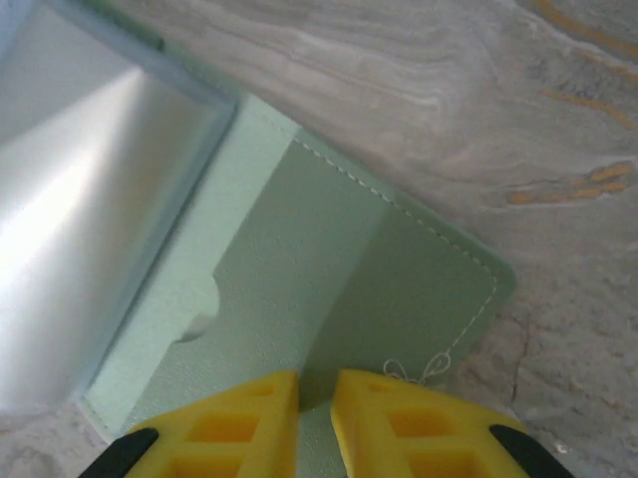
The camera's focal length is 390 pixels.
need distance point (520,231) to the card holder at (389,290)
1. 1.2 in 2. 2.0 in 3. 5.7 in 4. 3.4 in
1. 1.2 in
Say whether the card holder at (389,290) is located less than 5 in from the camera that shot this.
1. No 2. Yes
2. Yes
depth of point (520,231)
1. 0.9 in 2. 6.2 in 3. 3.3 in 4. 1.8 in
3. 3.3 in
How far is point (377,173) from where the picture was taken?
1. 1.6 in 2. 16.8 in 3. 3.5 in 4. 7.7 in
3. 3.5 in
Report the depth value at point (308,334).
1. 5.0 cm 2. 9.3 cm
2. 9.3 cm
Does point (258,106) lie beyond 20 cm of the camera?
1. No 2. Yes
1. No
